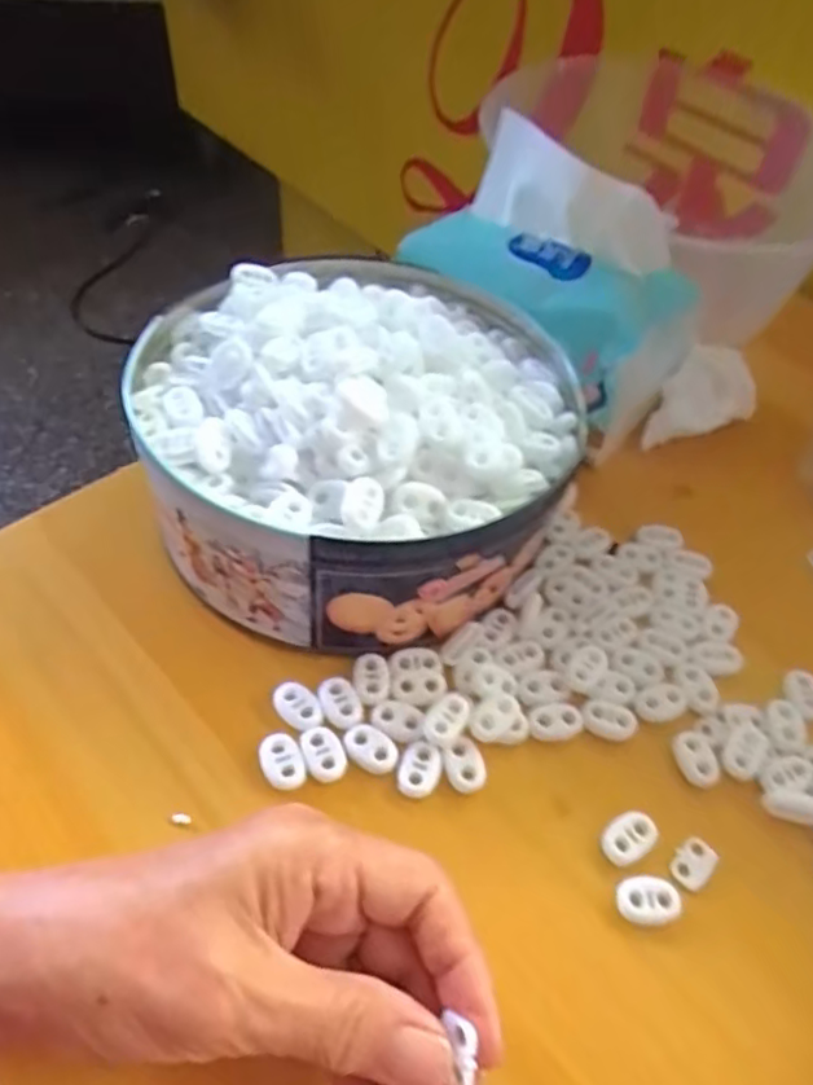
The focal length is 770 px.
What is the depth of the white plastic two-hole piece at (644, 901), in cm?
27.6
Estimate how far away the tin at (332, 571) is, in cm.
35.1
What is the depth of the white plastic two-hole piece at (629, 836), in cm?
28.8
